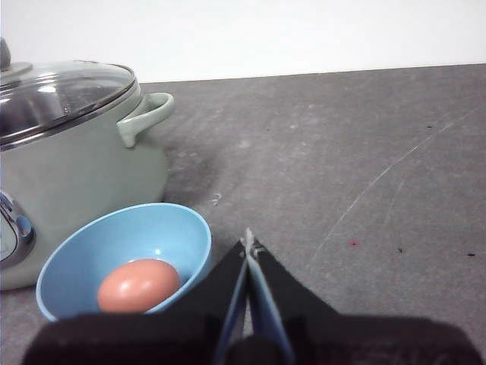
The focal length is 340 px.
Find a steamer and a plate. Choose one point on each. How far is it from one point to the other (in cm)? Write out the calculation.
Steamer: at (75, 167), depth ~ 26.6 cm
Plate: at (91, 252), depth ~ 27.5 cm
Gap across the image ~ 6.8 cm
Depth gap = 27.5 - 26.6 = 0.9 cm
Distance = sqrt(gap across the image**2 + depth gap**2) = sqrt(6.8**2 + 0.9**2) = 6.9 cm
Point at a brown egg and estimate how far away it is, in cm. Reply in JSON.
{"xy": [137, 286], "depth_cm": 24.3}
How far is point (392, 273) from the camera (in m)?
0.269
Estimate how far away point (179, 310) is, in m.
0.078
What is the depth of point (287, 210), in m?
0.355
